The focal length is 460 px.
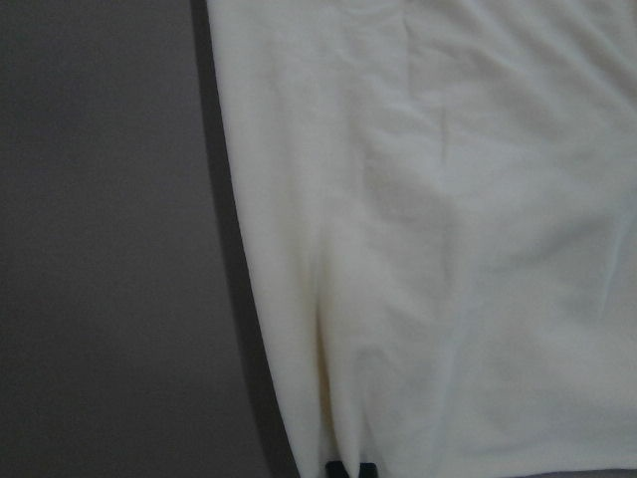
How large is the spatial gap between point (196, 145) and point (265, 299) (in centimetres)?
6.1

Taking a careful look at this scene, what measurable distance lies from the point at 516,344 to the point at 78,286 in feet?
0.53

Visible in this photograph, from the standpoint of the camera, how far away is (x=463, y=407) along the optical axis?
0.569ft

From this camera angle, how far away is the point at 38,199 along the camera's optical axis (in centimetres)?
15.7

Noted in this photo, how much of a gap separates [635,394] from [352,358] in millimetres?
119

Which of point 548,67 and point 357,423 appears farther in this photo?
point 548,67

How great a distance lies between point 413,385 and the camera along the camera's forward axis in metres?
0.17

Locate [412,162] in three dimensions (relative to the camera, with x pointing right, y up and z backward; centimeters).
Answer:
(3.5, 3.0, -17.5)

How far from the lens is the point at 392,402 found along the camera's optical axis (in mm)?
162

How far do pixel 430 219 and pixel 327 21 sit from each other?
8.5 centimetres

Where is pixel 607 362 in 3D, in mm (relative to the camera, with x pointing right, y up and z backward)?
(116, -49, -185)

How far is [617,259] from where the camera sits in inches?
7.47

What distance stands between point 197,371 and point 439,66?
0.482 ft

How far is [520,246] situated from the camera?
17.9 centimetres

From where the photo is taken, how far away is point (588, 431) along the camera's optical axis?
0.18 m

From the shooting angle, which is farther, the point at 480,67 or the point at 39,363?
the point at 480,67

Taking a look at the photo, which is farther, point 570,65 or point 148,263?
point 570,65

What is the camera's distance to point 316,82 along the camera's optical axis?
174 mm

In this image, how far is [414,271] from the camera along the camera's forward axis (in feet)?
0.56

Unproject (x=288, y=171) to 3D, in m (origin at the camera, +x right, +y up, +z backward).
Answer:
(-0.011, 0.026, -0.169)

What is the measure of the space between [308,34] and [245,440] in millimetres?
150
